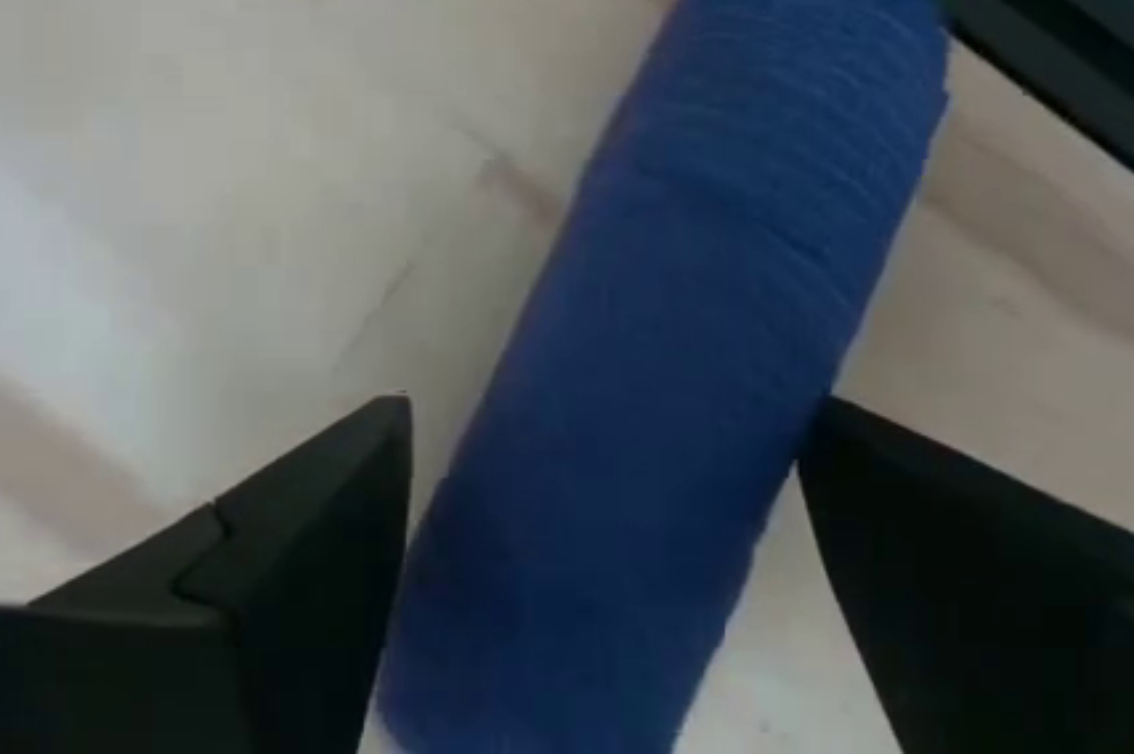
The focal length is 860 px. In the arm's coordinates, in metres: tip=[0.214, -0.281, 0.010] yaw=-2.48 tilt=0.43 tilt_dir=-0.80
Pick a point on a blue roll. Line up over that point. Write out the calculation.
Blue roll: pixel (681, 354)
Spot straight below the gripper: (618, 434)
Gap right in the picture: about 0.007 m
Gap up in the picture: about 0.010 m
Picture right, in the arm's axes = (cos(yaw), sin(yaw)) = (cos(-2.48), sin(-2.48)) = (-0.789, -0.614)
Picture up, in the arm's axes = (-sin(yaw), cos(yaw)) = (0.614, -0.789)
Move = gap right * picture right + gap up * picture up = 0.007 * (-0.789, -0.614) + 0.010 * (0.614, -0.789) = (0.001, -0.012) m
New position = tip + move = (0.214, -0.281) + (0.001, -0.012) = (0.215, -0.293) m
Length of the move = sqrt(0.001^2 + (-0.012)^2) = 0.012 m
Lined up before moving (within 0.02 m)? 0.012 < 0.02, so yes
